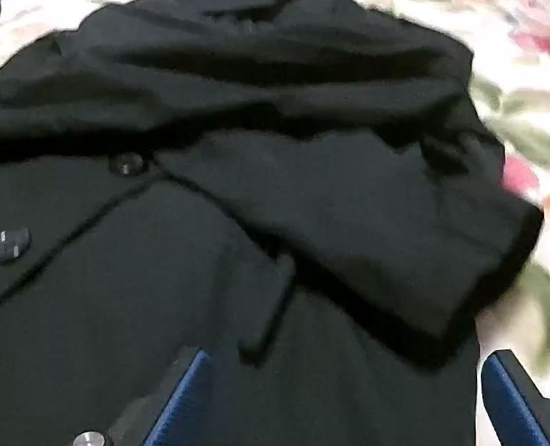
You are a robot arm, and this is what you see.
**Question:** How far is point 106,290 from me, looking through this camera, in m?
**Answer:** 0.183 m

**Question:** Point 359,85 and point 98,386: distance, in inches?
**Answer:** 10.4 in

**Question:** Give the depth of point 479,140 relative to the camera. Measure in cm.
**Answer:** 30.0 cm

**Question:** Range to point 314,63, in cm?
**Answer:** 31.7 cm

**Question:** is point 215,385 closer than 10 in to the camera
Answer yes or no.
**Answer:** yes

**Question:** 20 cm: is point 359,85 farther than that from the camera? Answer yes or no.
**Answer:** yes

